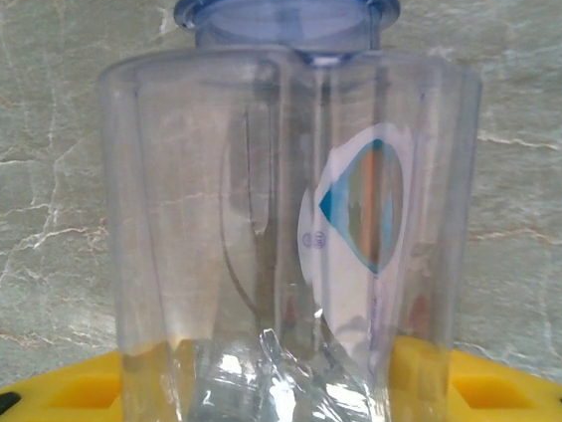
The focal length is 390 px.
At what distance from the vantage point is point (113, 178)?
10.2cm

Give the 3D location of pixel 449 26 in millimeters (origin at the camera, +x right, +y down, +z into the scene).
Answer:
(38, -42, 87)

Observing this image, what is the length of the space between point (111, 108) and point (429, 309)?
0.094 m

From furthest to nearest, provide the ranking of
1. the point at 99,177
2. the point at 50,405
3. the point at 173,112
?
1. the point at 99,177
2. the point at 173,112
3. the point at 50,405

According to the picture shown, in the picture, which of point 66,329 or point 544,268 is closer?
point 544,268

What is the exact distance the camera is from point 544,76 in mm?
86

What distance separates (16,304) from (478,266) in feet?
0.428

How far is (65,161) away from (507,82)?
0.371 feet

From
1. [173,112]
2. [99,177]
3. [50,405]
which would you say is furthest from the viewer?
[99,177]

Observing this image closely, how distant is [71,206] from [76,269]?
0.018 meters

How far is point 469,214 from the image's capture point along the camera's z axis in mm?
93

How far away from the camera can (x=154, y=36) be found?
0.097 metres

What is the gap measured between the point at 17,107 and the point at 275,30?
0.251 ft

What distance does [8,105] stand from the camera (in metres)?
0.107

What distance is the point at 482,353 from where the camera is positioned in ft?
0.321

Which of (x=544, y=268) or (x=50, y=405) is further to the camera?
(x=544, y=268)

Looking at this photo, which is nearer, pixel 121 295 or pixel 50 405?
pixel 50 405

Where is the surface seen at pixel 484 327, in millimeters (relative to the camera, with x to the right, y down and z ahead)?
(51, 29, 97)

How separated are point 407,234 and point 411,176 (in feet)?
0.043

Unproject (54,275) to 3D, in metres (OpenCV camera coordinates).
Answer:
(-0.066, 0.019, 0.113)

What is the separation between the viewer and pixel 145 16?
9.7 cm

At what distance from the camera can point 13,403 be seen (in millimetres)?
61

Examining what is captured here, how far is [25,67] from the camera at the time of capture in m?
0.104
